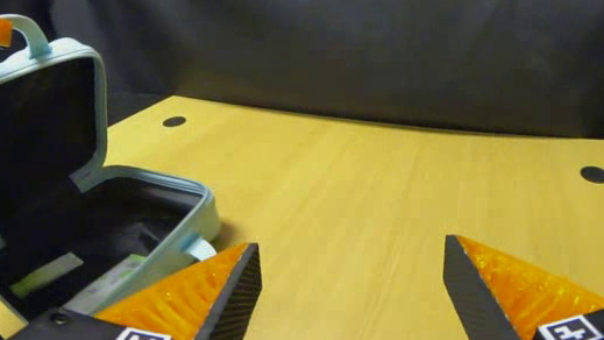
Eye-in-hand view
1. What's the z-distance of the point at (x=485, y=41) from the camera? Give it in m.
0.566 metres.
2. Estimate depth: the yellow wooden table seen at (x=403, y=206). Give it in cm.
52.3 centimetres.
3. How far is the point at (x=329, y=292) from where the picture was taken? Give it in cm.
40.8 centimetres.
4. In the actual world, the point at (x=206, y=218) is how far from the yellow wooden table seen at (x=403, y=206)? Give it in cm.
27.1 centimetres.
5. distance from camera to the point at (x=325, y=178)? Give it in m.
0.597 metres.
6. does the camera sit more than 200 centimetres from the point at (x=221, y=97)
No.
